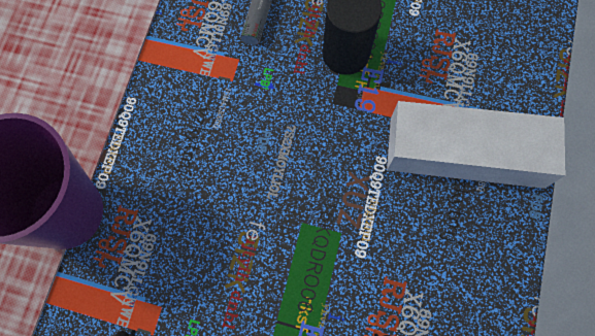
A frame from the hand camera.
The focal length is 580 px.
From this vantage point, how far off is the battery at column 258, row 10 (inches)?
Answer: The depth is 16.1 inches.
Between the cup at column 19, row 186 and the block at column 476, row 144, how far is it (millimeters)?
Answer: Estimated: 286 millimeters.
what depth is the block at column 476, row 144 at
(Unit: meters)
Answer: Roughly 0.366 meters.
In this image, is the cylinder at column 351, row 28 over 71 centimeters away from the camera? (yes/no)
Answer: no
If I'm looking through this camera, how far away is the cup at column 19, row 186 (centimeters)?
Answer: Estimated at 35.5 centimeters.
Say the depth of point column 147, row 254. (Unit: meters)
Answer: Depth: 0.374 meters.
